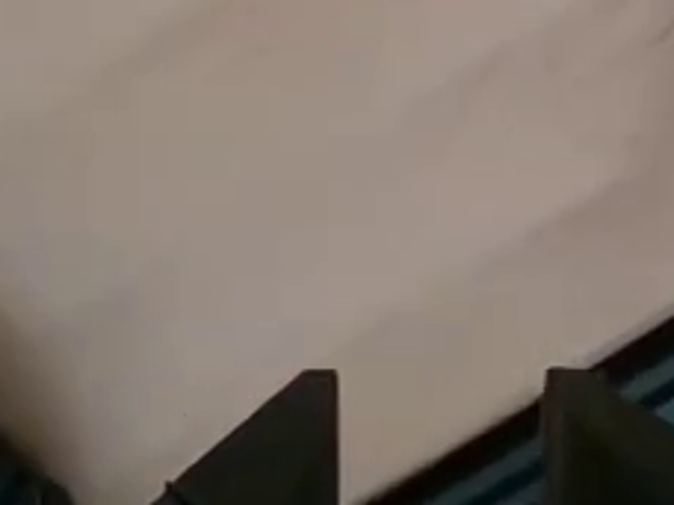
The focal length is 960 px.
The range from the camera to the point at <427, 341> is 0.251 meters.
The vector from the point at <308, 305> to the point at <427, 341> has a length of 0.034 meters.
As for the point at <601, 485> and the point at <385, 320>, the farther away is the point at <385, 320>.
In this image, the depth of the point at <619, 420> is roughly 0.089 meters.
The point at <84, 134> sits 0.215 meters from the camera.
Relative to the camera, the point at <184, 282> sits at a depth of 0.232 meters.
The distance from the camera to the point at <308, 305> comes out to 0.241 meters.
